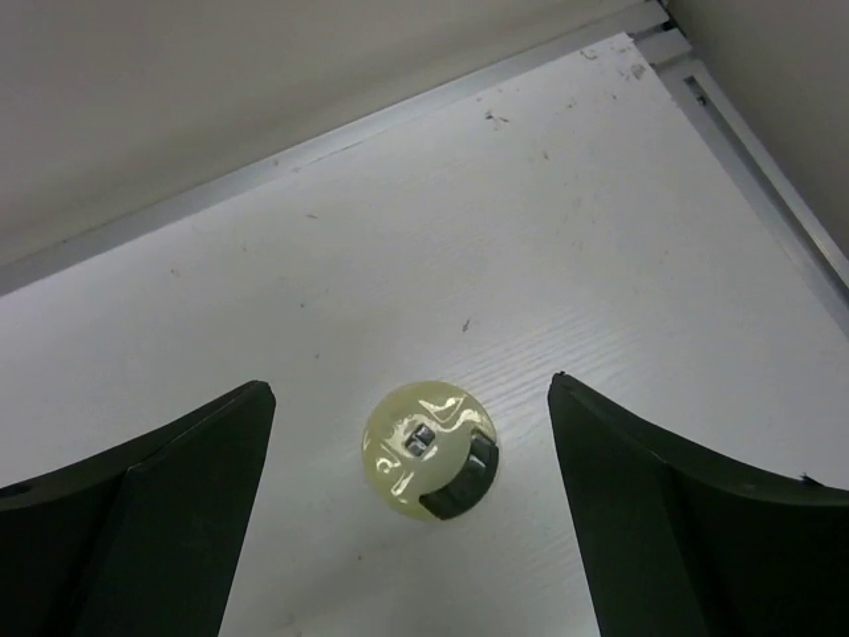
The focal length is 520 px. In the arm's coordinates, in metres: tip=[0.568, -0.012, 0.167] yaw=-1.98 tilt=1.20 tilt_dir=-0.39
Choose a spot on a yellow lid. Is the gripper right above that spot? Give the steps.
Yellow lid: at (427, 449)
Spot straight below the gripper: (419, 409)
Error right in the picture ~ 0.002 m
Error up in the picture ~ -0.013 m
Picture right, in the arm's axes = (cos(yaw), sin(yaw)) = (cos(-1.98), sin(-1.98)) = (-0.398, -0.917)
Picture up, in the arm's axes = (-sin(yaw), cos(yaw)) = (0.917, -0.398)
Move = error right * picture right + error up * picture up = 0.002 * (-0.398, -0.917) + (-0.013) * (0.917, -0.398) = (-0.013, 0.003) m
Target = tip + move = (0.568, -0.012) + (-0.013, 0.003) = (0.555, -0.009) m
Distance to move = sqrt((-0.013)**2 + 0.003**2) = 0.013 m
Lined up (within 0.02 m)? 0.013 < 0.02, so yes
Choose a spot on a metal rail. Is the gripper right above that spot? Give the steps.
Metal rail: at (743, 146)
Spot straight below the gripper: (419, 409)
Error right in the picture ~ 0.198 m
Error up in the picture ~ 0.177 m
Picture right, in the arm's axes = (cos(yaw), sin(yaw)) = (cos(-1.98), sin(-1.98)) = (-0.398, -0.917)
Picture up, in the arm's axes = (-sin(yaw), cos(yaw)) = (0.917, -0.398)
Move = error right * picture right + error up * picture up = 0.198 * (-0.398, -0.917) + 0.177 * (0.917, -0.398) = (0.084, -0.252) m
Target = tip + move = (0.568, -0.012) + (0.084, -0.252) = (0.652, -0.264) m
Distance to move = sqrt(0.084**2 + (-0.252)**2) = 0.266 m
Lined up (within 0.02 m)? 0.266 >= 0.02, so no
